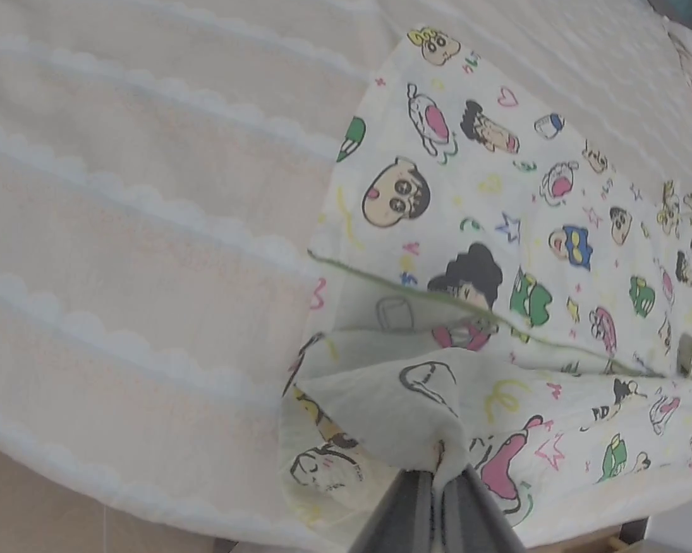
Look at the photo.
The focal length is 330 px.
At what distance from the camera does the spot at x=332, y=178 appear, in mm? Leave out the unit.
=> 208
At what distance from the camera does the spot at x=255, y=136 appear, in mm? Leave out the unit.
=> 206
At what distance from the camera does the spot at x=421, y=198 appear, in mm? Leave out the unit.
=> 214
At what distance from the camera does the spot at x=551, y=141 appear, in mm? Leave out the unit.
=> 260
